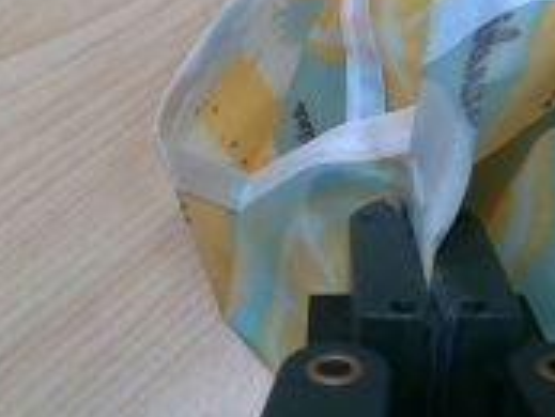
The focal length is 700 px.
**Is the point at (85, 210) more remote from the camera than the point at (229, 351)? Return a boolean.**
True

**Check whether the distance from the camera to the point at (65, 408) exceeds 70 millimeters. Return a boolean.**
True

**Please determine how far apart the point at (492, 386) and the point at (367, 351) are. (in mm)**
15 millimeters

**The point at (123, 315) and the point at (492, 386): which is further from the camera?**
The point at (123, 315)

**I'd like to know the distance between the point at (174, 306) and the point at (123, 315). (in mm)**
10 millimeters

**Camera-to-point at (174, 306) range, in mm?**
130 millimeters

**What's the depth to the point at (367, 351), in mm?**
72 millimeters

